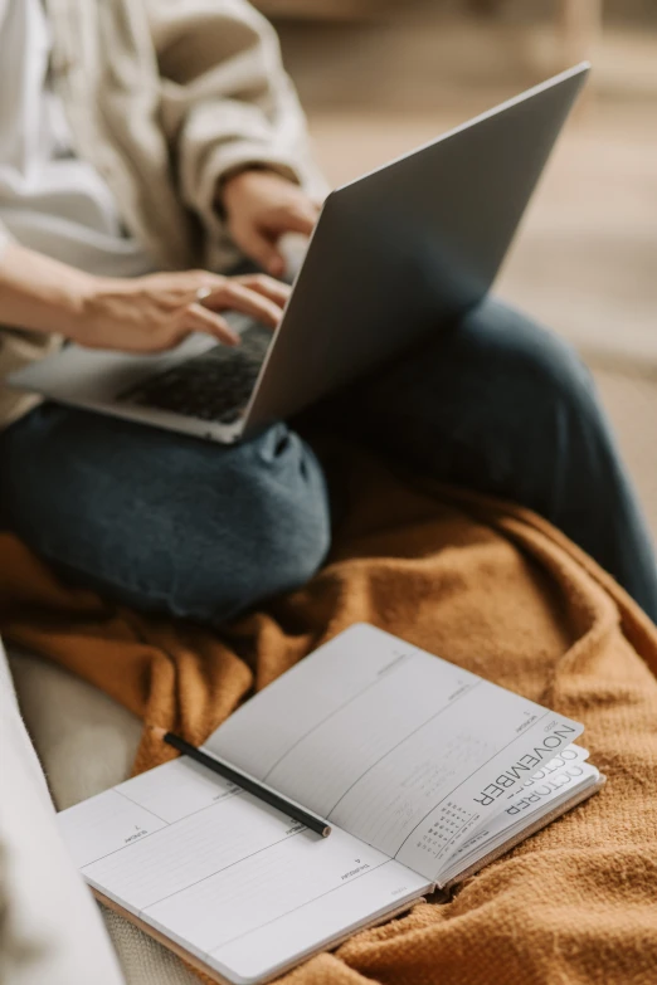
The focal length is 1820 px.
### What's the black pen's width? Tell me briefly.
The black pen: about 0.9 cm.

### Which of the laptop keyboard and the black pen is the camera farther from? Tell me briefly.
Farther: the laptop keyboard

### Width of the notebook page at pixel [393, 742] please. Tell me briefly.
I'd say 12.2 cm.

